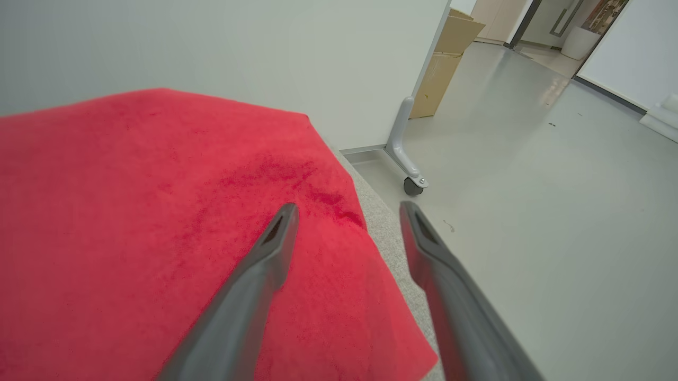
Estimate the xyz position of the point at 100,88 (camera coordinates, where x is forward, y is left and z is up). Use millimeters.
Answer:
(413, 392, 167)

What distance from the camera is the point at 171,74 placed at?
45.1 centimetres

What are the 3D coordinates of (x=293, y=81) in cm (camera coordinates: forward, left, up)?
(57.8, 10.2, 24.1)

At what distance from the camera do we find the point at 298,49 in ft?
1.74

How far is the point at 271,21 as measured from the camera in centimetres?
46.7

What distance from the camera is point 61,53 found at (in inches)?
14.03

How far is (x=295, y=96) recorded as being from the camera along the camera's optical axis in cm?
60.7

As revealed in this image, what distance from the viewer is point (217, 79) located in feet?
1.63

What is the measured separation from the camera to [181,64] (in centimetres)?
44.7

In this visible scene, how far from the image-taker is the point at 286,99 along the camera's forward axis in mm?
600

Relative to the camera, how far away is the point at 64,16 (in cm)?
33.0

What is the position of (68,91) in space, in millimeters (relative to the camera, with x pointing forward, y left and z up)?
(394, 431, 157)
